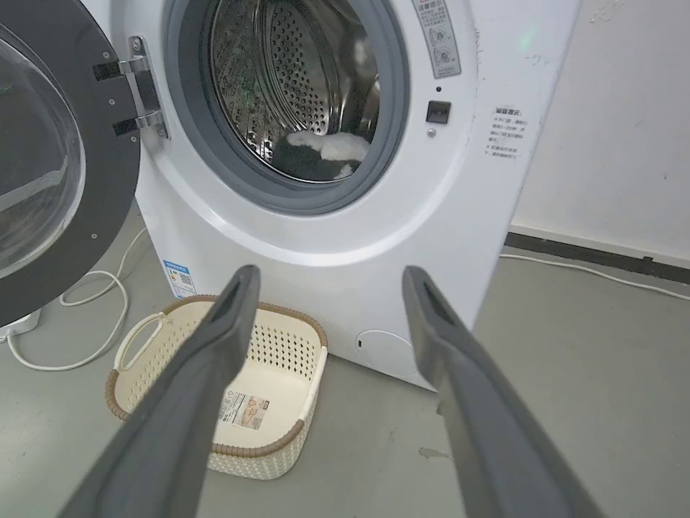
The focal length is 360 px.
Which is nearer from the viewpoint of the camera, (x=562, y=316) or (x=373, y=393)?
(x=373, y=393)

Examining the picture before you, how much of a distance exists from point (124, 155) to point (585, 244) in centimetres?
102.1

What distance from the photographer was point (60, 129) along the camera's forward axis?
1.321 ft

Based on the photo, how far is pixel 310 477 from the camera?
0.537 m

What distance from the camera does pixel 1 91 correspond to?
340 mm

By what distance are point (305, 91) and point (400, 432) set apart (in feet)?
2.337

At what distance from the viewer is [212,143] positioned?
528 mm

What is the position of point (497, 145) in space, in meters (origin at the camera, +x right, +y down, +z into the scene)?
(0.148, -0.111, 0.352)

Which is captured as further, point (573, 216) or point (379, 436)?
point (573, 216)

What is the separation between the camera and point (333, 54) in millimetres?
738

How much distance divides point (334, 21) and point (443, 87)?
18.50 inches

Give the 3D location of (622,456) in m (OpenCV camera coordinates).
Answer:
(0.440, 0.313, 0.569)

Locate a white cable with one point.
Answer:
[122,316]

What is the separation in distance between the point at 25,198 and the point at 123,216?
0.125 metres

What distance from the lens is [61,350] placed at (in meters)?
0.701

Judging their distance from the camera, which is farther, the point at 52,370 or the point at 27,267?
the point at 52,370

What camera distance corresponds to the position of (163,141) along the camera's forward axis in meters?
0.540

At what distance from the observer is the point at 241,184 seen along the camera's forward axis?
1.758 feet
